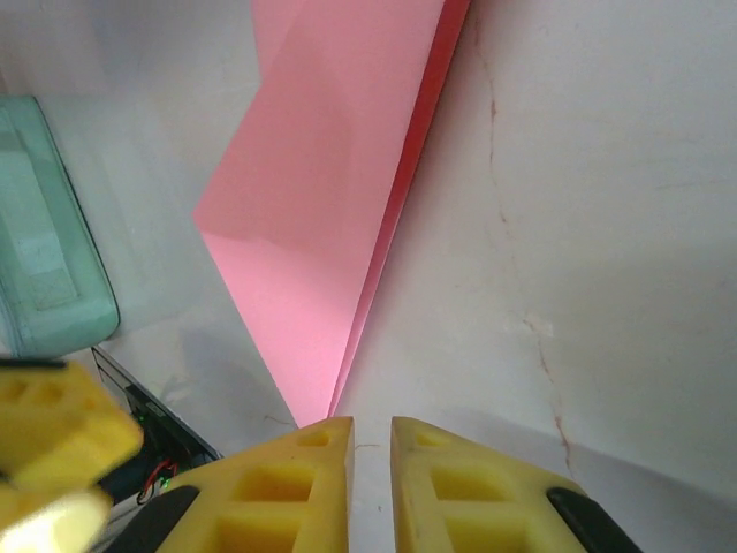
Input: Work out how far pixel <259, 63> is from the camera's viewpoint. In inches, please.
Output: 5.9 inches
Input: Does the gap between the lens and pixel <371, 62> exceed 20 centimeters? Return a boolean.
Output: false
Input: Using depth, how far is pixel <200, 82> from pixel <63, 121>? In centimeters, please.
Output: 28.0 centimeters
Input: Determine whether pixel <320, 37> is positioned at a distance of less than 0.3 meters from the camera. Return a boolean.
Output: true
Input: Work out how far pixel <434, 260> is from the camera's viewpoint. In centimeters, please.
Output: 11.9 centimeters
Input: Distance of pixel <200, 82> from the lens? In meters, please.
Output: 0.183 meters
